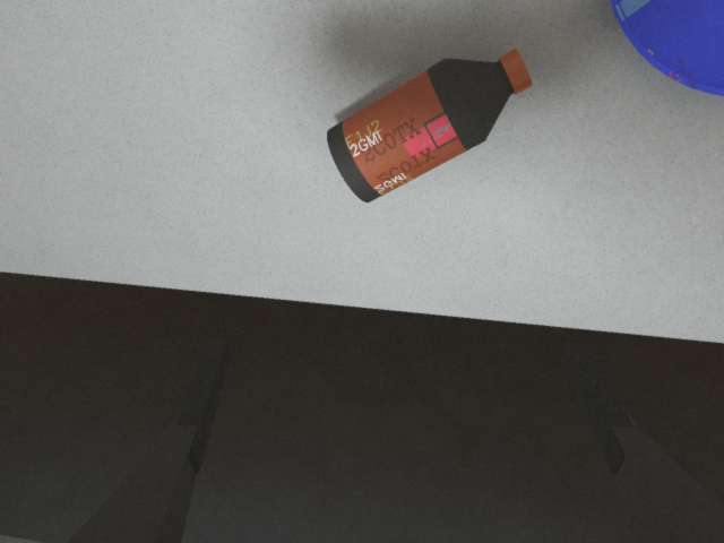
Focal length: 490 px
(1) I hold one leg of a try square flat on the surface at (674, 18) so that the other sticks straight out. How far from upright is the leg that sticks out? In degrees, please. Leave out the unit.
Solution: 18
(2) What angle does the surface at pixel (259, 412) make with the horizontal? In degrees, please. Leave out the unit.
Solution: 90
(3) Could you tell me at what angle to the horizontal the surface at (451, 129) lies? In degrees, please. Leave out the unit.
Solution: 16
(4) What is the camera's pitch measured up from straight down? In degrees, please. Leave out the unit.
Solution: 28
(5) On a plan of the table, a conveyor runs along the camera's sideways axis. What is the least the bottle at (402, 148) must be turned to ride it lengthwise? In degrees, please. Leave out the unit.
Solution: 31
